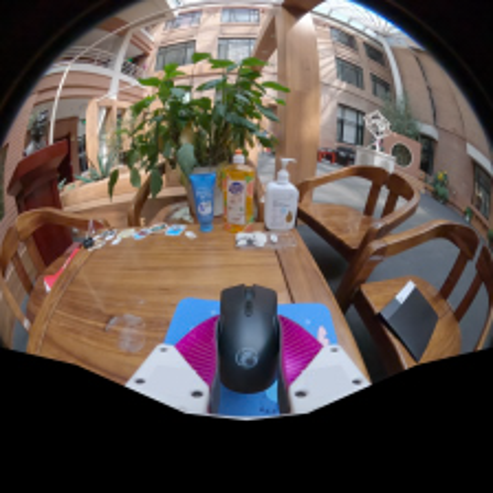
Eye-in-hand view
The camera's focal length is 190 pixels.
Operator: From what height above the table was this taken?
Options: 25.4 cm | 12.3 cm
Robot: 25.4 cm
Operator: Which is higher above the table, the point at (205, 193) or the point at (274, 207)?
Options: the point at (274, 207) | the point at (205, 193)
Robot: the point at (205, 193)
